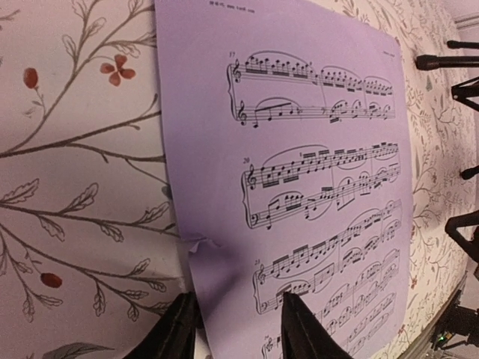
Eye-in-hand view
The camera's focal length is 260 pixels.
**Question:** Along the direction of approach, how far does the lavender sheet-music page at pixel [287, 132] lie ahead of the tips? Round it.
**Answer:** 0.05 m

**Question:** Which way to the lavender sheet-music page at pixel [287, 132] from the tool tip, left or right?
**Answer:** right

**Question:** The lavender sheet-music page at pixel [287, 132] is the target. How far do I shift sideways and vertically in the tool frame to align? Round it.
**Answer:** right: 0.02 m, then up: 0.05 m

